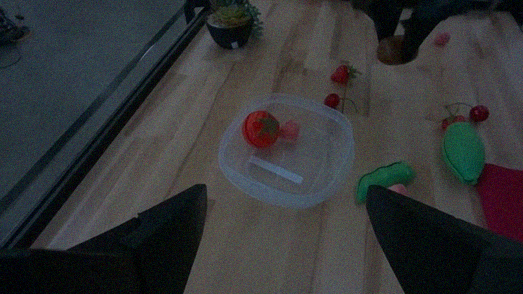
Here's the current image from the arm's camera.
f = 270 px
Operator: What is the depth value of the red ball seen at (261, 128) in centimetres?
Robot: 37.2 centimeters
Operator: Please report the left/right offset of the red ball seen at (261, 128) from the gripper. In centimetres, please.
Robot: Left: 1.4 centimeters
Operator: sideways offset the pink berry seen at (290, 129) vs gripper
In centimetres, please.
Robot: Right: 2.9 centimeters
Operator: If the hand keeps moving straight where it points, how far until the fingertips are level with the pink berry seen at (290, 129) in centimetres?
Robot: 28.7 centimeters
